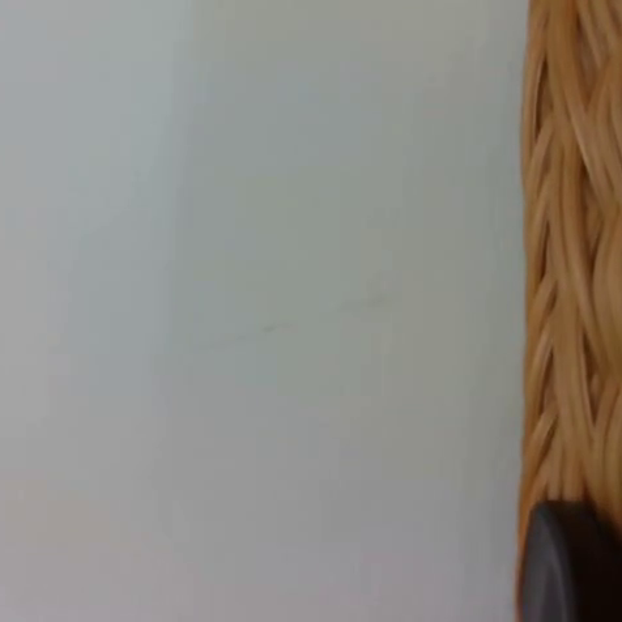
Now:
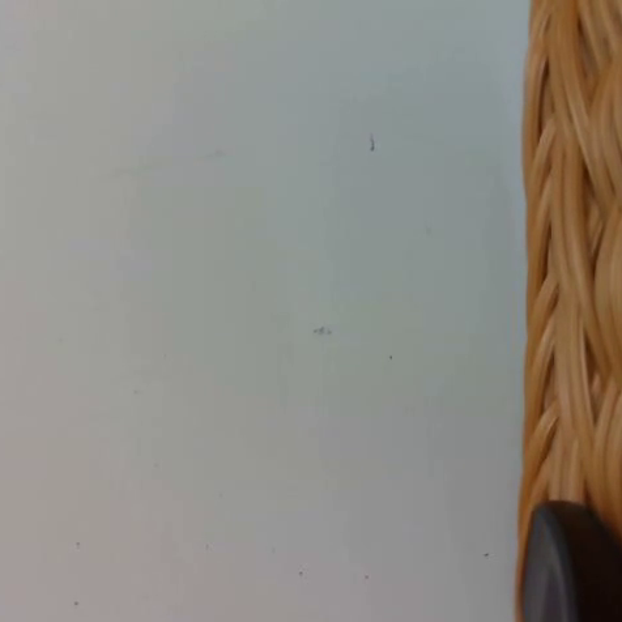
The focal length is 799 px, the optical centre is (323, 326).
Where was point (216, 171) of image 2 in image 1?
[365, 331]
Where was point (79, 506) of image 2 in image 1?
out of view
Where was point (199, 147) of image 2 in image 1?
[340, 283]
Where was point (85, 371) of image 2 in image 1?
out of view
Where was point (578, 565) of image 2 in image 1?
on the gripper
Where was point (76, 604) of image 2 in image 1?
out of view
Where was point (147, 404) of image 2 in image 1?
out of view
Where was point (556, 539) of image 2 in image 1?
on the gripper
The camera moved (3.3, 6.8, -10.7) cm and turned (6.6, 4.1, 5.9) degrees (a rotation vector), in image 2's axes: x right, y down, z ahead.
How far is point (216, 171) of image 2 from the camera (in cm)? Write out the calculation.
Same point in image 1: (365, 331)
Lens distortion: small
With the camera's turn undone = (365, 331) rotated by (-6.6, -4.1, -5.9) degrees = (313, 422)
Shift in y = 422 - 171 = 251 px
Pixels from centre = 422 - 326 = 96 px
Depth = (focal length * move down - pixels from centre * move ahead) / shift = (799 * 6.8 - 96 * (-10.7)) / 251 = (5433.2 - (-1027.2)) / 251 = 6460.4 / 251 = 25.7 cm
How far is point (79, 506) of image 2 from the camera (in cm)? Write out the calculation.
Same point in image 1: out of view, so can't triangulate
Depth by eye ≈ 23.2 cm
